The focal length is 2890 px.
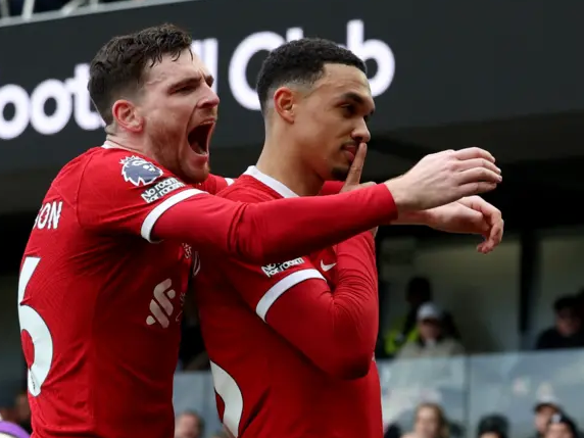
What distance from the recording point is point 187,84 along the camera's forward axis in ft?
24.3

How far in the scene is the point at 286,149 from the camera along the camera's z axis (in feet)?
24.5

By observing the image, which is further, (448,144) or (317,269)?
(448,144)

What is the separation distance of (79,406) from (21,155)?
45.4 ft

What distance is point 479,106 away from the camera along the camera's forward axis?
17911mm

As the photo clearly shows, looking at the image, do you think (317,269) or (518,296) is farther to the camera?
(518,296)

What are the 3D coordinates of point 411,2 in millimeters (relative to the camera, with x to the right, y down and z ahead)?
(756, -1363, 18176)

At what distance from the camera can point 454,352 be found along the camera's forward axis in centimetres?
2146

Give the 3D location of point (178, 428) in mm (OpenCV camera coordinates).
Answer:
(-842, 1547, 21323)

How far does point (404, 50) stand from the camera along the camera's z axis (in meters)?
18.1

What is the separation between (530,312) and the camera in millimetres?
23741

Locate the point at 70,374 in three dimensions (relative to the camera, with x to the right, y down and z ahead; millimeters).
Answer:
(-548, 385, 7150)

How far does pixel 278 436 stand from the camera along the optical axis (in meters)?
7.02

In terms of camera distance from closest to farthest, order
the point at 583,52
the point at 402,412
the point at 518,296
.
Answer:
the point at 583,52 → the point at 402,412 → the point at 518,296

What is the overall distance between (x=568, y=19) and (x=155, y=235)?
34.6ft

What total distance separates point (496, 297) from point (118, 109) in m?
17.0

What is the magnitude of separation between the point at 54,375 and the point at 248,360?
1.62 feet

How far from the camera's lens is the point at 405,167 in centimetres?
2110

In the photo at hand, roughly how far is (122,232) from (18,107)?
45.4 feet

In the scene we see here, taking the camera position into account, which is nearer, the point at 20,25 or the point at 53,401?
the point at 53,401

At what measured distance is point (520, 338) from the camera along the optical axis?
23.4 metres

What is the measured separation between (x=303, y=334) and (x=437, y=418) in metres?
13.2

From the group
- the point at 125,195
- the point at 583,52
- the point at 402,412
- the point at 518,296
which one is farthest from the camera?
the point at 518,296
